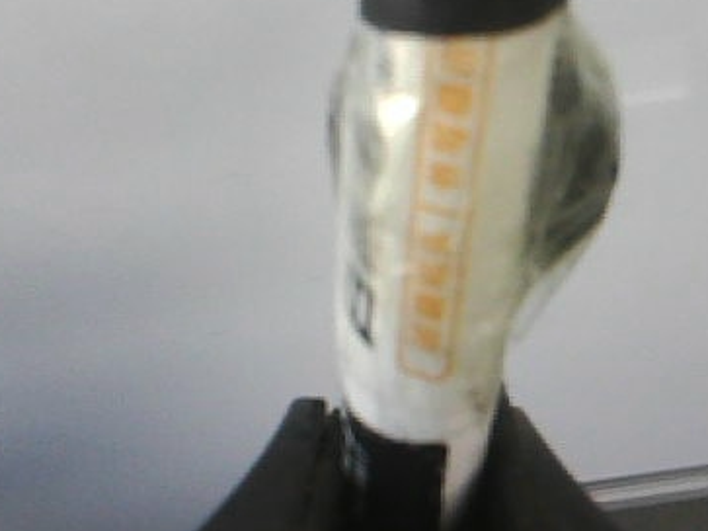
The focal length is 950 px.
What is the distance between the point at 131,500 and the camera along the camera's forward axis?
321 mm

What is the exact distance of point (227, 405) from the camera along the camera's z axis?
0.963ft

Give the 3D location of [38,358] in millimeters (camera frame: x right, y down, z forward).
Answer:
(-88, 26, 274)

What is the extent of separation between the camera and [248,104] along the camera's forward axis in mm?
225

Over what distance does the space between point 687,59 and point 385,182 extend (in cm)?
17.3

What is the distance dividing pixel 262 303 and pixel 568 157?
7.36 inches

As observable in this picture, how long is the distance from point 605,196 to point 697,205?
0.175 meters

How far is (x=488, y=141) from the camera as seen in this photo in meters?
0.074

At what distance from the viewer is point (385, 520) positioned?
100mm

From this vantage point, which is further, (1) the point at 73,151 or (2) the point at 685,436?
(2) the point at 685,436

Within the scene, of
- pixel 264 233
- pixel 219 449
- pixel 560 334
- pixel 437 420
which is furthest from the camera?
pixel 219 449

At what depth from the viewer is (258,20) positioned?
0.212 metres

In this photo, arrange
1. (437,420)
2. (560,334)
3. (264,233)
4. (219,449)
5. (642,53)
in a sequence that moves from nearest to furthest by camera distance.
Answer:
1. (437,420)
2. (642,53)
3. (264,233)
4. (560,334)
5. (219,449)

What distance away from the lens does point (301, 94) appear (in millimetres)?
225

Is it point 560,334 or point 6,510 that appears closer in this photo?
point 560,334

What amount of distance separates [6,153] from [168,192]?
0.123 ft

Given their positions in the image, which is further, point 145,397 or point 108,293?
point 145,397

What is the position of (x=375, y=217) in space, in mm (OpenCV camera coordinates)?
(2, -4, 81)

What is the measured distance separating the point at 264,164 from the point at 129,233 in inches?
1.56

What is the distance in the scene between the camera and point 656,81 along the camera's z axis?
0.230m

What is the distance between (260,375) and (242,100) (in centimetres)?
9.4

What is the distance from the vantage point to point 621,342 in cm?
29.1

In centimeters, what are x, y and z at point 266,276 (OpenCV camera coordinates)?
(-2.4, 0.3, 26.1)
